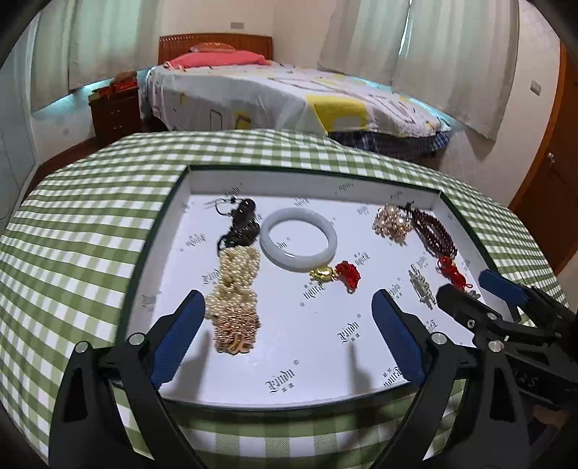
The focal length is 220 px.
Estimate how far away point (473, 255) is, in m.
0.198
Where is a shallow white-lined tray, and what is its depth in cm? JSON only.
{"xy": [320, 349], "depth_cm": 13.3}
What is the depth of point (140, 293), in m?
0.118
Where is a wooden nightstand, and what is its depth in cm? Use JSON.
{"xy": [115, 111], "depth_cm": 120.4}
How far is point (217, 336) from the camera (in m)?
0.124
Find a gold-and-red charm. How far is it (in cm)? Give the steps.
Pixel: (344, 271)
Opposite edges: (320, 266), (358, 280)
Size in pixels = sqrt((358 - 320)^2 + (280 - 266)^2) = 40 px
True size: about 3.4 cm
Depth = focal length * true size / size in pixels = 220 * 3.4 / 40 = 18.7 cm
